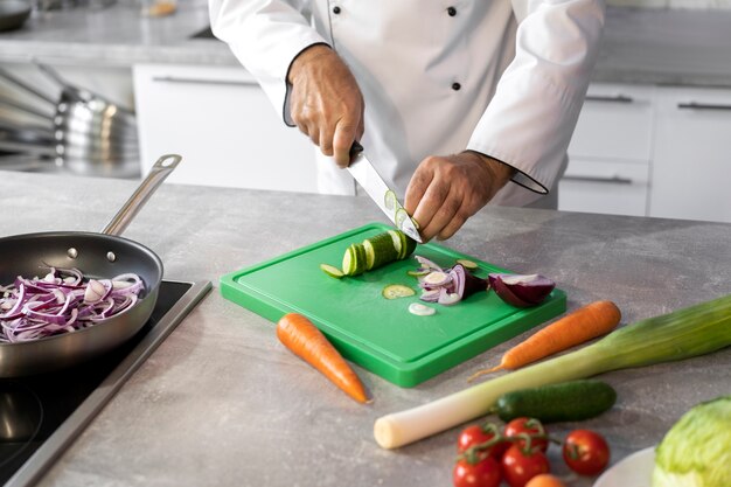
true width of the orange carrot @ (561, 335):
0.03 metres
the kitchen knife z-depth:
1.97 metres
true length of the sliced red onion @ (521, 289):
0.07 metres
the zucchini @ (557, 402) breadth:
0.04 metres
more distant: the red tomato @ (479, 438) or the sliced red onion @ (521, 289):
the sliced red onion
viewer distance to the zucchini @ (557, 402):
1.57 metres
